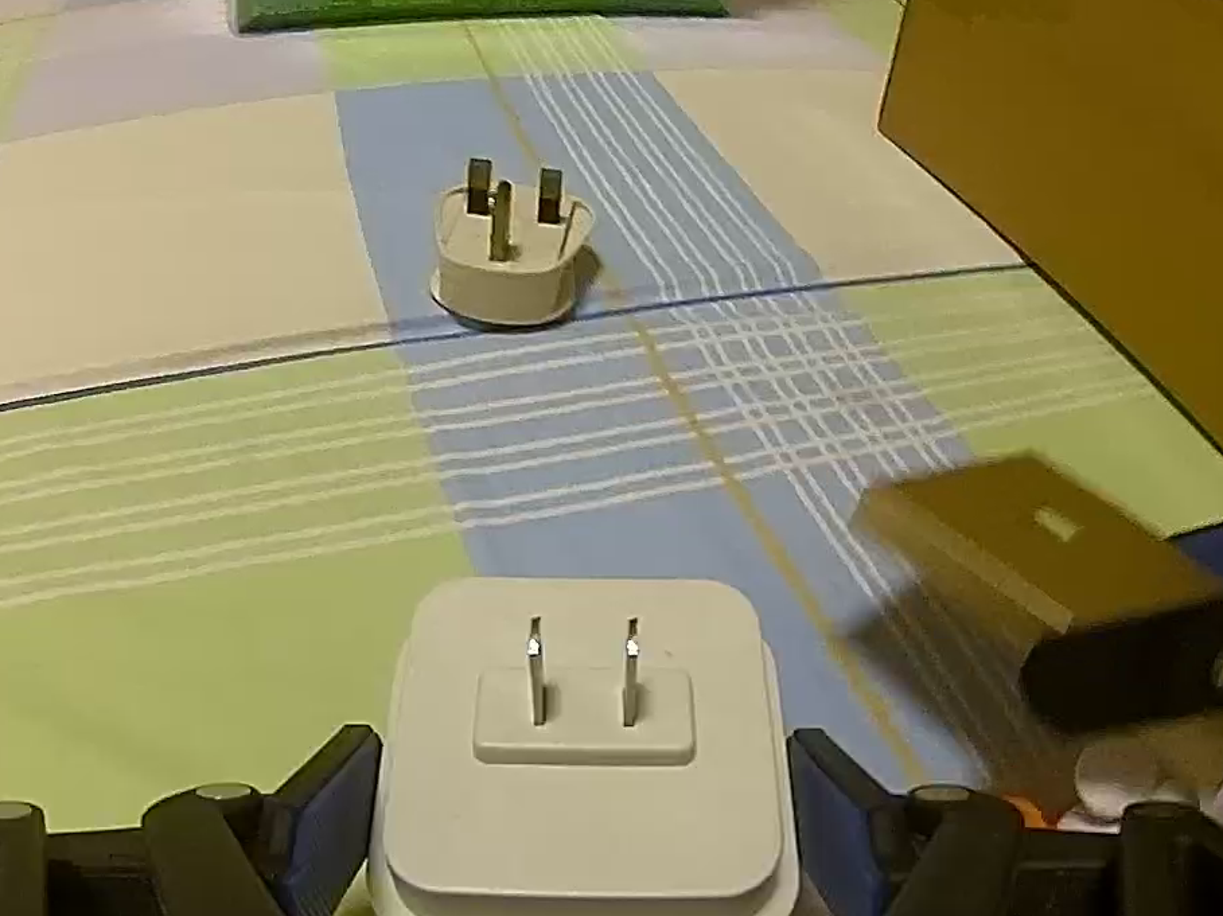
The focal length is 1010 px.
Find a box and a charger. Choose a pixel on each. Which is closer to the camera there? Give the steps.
Box: pixel (1218, 215), depth ≈ 26.3 cm
Charger: pixel (581, 780), depth ≈ 13.1 cm
Compare the depths: 13.1 < 26.3
Closer: charger
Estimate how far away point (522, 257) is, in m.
0.281
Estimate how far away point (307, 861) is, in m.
0.107
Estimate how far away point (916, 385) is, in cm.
29.2
